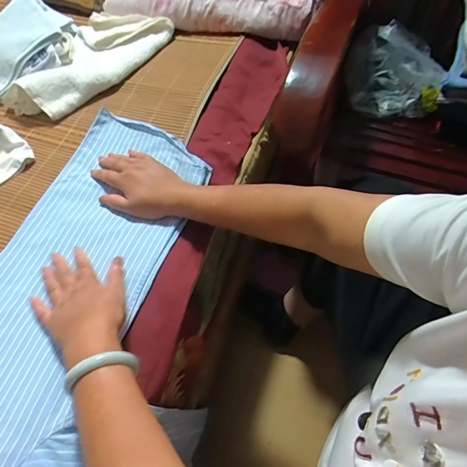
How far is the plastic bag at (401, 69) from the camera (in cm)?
82.7
